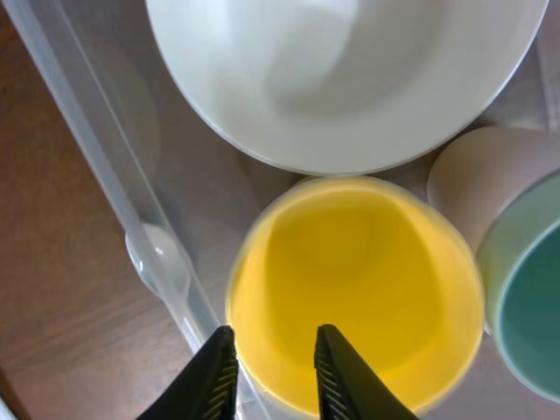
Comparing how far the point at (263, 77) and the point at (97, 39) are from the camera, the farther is the point at (97, 39).
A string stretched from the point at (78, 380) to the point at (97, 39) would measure 23.4 cm.
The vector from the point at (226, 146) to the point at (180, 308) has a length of 11.0 cm.
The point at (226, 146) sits 20.5 cm from the camera.
